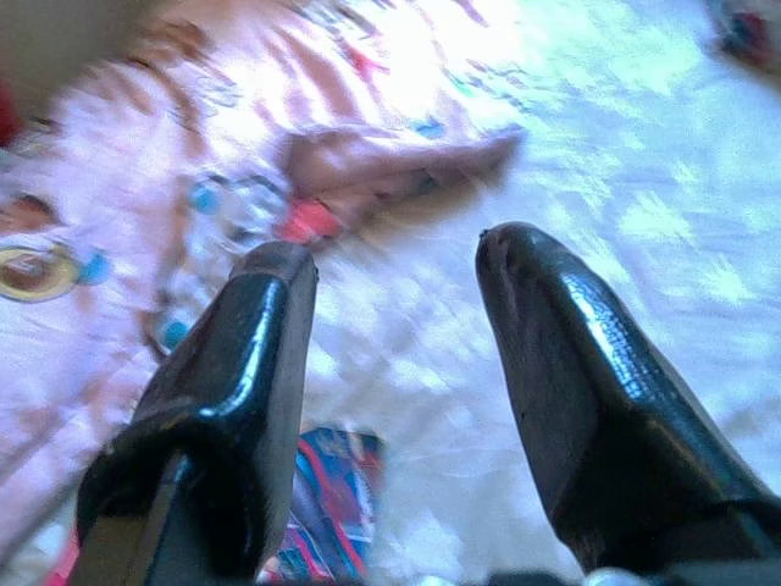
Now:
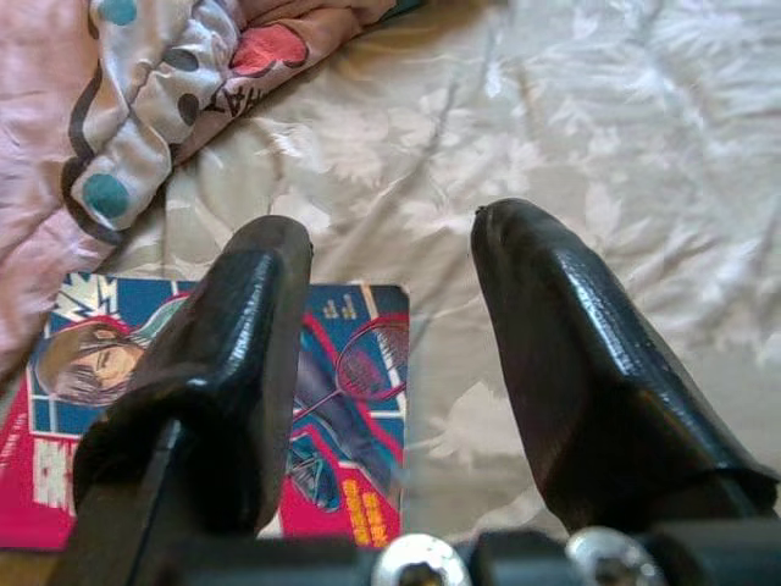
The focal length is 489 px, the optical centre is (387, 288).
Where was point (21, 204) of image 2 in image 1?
[121, 341]
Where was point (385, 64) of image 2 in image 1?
[399, 237]
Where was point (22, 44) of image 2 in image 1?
[134, 212]
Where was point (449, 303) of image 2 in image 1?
[420, 450]
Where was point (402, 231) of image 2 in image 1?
[391, 386]
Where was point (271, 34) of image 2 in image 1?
[312, 212]
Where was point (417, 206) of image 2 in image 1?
[406, 366]
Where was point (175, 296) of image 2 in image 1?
hidden
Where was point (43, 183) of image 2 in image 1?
[135, 326]
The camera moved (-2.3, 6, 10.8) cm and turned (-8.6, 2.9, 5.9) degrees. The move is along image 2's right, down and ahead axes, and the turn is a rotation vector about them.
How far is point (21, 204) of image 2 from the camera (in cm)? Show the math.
Match in image 1: (121, 341)
Lens distortion: small
With the camera's turn undone = (121, 341) rotated by (8.6, -2.9, -5.9) degrees = (94, 297)
Shift in y = 297 − 204 = 93 px
Pixels from centre = 297 − 288 = 9 px
Depth = (focal length × move down − pixels from centre × move ahead) ÷ shift = (489 × 6 − 9 × 10.8) ÷ 93 = (2934 − 97.2) ÷ 93 = 2836.8 ÷ 93 = 30.5 cm
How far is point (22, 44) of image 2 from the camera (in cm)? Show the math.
Match in image 1: (134, 212)
Lens distortion: small
With the camera's turn undone = (134, 212) rotated by (8.6, -2.9, -5.9) degrees = (82, 161)
Shift in y = 161 − 44 = 117 px
Pixels from centre = 161 − 288 = -127 px
Depth = (focal length × move down − pixels from centre × move ahead) ÷ shift = (489 × 6 − (-127) × 10.8) ÷ 117 = (2934 − (-1371.6)) ÷ 117 = 4305.6 ÷ 117 = 36.8 cm
